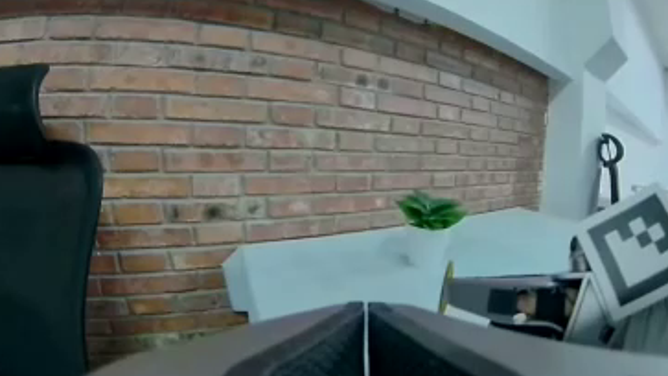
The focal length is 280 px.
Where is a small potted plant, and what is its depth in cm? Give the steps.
Position in the image: (429, 214)
Edges: (430, 195), (440, 263)
Size in the image = √((440 - 430)² + (263 - 195)²) = 69 px
True size ≈ 15.3 cm
Distance from the camera = focal length × true size / size in the image = 280 × 15.3 / 69 = 62.1 cm
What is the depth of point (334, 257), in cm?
62.4
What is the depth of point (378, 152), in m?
0.813
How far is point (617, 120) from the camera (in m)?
2.148
